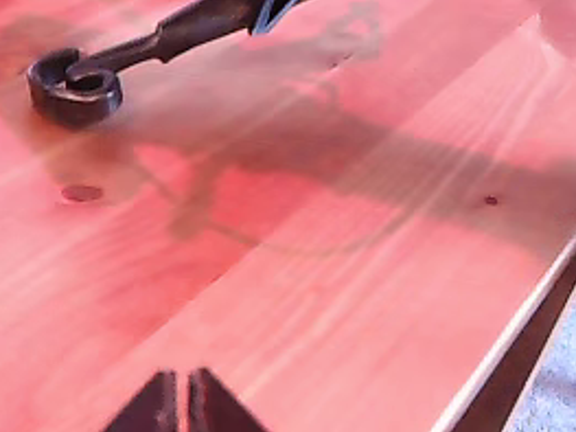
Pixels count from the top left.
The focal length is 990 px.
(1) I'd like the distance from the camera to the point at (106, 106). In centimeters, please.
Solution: 40.6 cm.
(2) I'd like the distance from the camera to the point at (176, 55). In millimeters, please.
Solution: 427 mm.
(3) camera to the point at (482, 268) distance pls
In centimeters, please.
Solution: 38.3 cm.
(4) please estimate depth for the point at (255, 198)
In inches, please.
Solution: 15.3 in.
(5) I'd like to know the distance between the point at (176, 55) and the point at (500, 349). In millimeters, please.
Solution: 182 mm.
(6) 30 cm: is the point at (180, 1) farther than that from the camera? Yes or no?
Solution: Yes.
